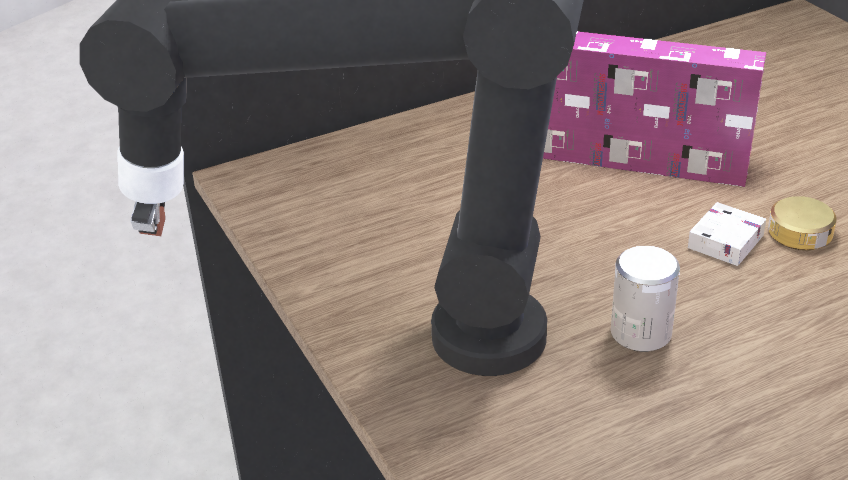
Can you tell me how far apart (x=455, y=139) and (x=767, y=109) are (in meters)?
0.502

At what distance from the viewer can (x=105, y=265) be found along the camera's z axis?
123.62 inches

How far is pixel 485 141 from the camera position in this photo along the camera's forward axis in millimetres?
1212

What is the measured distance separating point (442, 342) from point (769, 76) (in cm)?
88.0

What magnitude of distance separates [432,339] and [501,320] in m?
0.118

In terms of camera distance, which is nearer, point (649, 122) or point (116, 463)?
point (649, 122)

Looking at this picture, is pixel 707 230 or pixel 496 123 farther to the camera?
pixel 707 230

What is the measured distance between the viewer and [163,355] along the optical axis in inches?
111.57

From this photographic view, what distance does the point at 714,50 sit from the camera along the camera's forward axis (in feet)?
5.269

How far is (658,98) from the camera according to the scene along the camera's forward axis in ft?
5.343

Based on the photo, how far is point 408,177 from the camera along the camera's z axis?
1.720 metres

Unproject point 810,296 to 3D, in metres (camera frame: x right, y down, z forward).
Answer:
(0.489, 0.071, 1.464)

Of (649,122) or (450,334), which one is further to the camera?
(649,122)

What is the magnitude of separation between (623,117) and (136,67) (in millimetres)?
745

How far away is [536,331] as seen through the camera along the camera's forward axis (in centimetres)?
137.5

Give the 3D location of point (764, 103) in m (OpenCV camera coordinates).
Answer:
(0.547, -0.219, 1.858)

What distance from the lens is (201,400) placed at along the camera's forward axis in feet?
8.862
